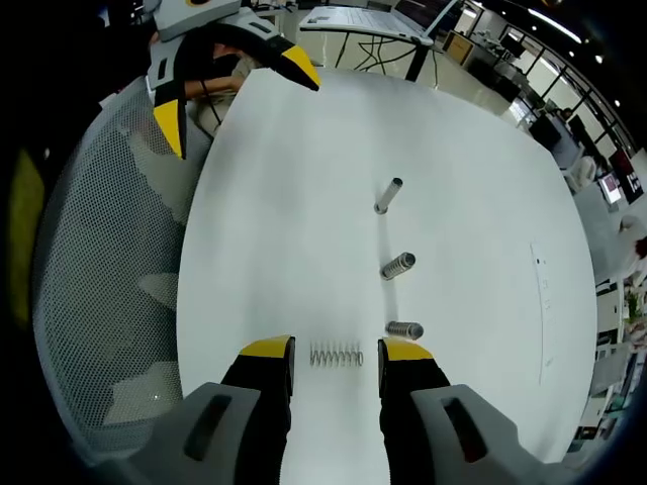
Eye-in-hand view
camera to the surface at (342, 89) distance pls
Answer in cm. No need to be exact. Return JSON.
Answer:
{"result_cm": 35}
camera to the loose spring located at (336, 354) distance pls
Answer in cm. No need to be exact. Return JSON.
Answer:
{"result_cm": 20}
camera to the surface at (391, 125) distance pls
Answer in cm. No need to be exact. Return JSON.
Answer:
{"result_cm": 32}
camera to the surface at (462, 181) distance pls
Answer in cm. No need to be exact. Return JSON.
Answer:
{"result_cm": 30}
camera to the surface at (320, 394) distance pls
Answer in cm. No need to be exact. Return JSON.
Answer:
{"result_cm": 18}
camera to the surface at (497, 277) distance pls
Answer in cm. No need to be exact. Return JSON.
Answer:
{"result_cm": 25}
